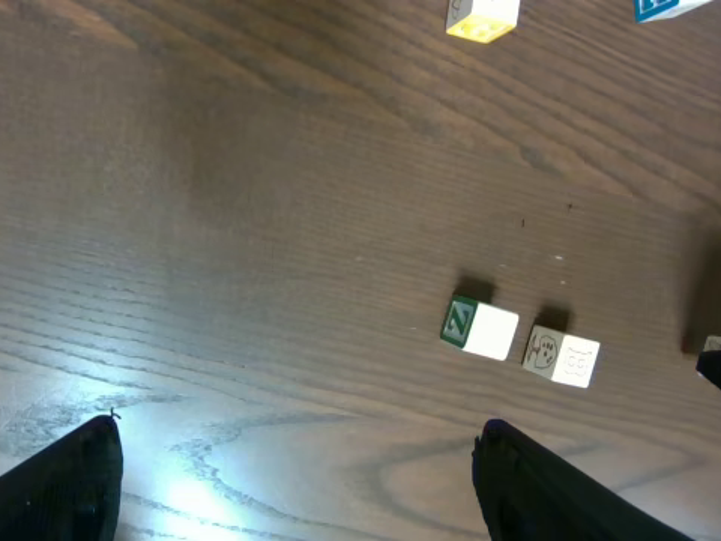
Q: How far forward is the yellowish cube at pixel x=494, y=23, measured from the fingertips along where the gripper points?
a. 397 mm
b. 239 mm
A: b
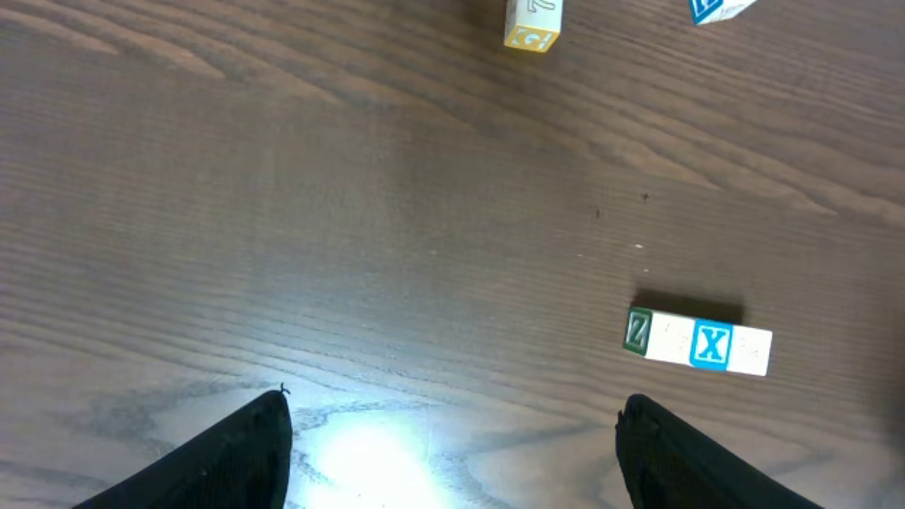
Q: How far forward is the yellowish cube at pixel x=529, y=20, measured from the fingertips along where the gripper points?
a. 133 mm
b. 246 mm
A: b
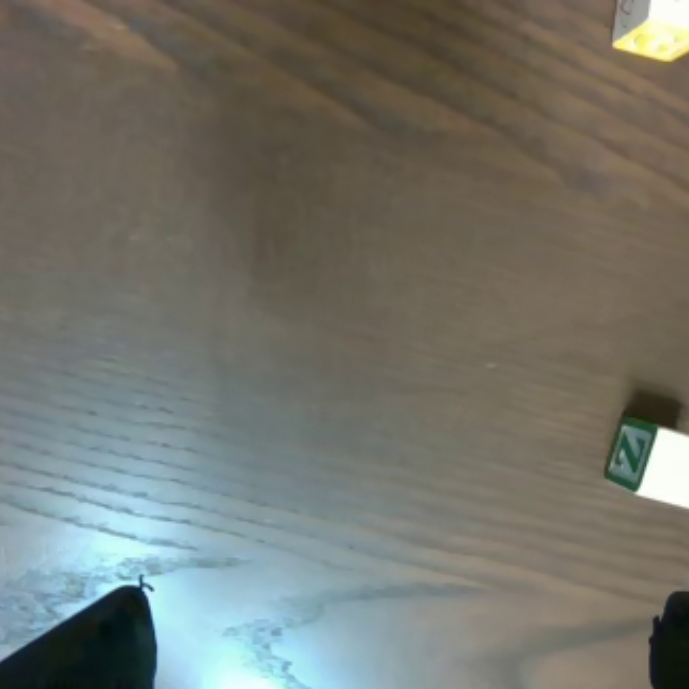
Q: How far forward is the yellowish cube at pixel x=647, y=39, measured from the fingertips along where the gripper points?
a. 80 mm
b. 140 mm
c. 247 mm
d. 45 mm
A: c
